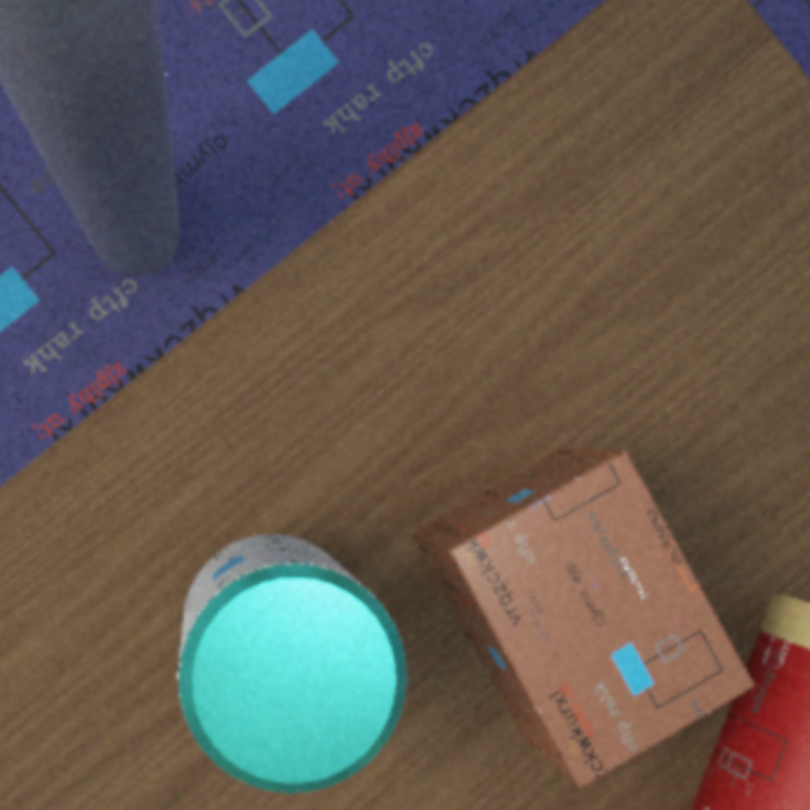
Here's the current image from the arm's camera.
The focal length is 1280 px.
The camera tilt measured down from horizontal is 81 deg.
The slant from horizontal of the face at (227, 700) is 0 deg.
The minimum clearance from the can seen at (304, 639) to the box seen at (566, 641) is 30 mm.
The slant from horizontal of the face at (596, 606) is 0 deg.
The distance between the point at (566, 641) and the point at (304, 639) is 100 mm.
